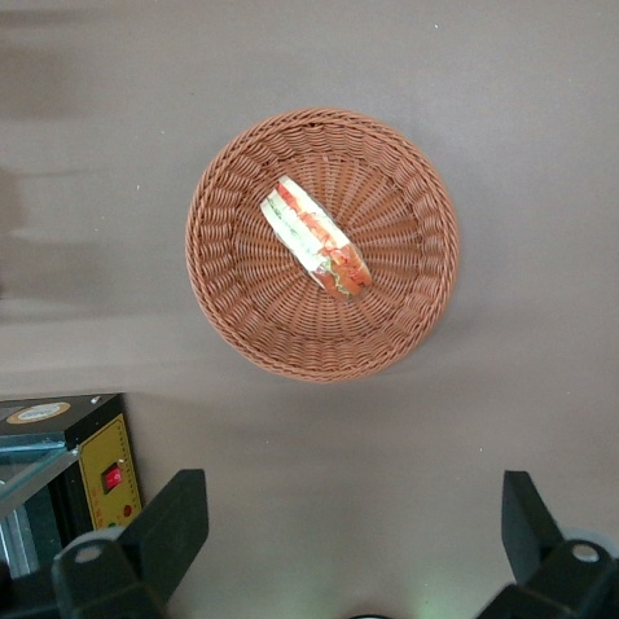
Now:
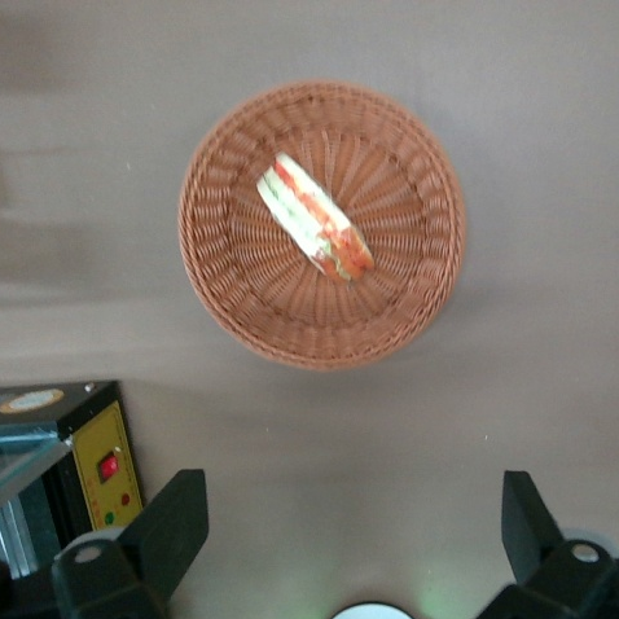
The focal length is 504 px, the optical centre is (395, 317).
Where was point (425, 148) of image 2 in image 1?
[420, 171]
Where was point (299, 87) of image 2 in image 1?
[302, 113]
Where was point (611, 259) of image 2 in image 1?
[600, 276]
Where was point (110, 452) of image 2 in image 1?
[114, 463]
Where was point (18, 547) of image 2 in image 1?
[22, 556]
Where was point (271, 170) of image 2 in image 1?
[274, 191]
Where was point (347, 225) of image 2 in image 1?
[346, 243]
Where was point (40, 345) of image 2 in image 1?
[48, 359]
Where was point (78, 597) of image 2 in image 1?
on the gripper
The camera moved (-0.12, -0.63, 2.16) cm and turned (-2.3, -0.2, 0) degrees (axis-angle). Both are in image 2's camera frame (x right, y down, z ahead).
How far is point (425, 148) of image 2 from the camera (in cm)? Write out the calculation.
Same point in image 1: (420, 171)
Lens distortion: small
Without the rotation = (420, 171) rotated by (2.3, 0.2, 0) degrees = (422, 149)
Parallax in x = 422 − 425 = -3 px, too small to triangulate
Depth by eye ≈ 49.8 cm
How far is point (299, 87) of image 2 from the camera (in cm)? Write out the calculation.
Same point in image 1: (302, 113)
Lens distortion: small
Without the rotation = (302, 113) rotated by (2.3, 0.2, 0) degrees = (302, 89)
Parallax in x = 302 − 299 = 3 px, too small to triangulate
Depth by eye ≈ 47.9 cm
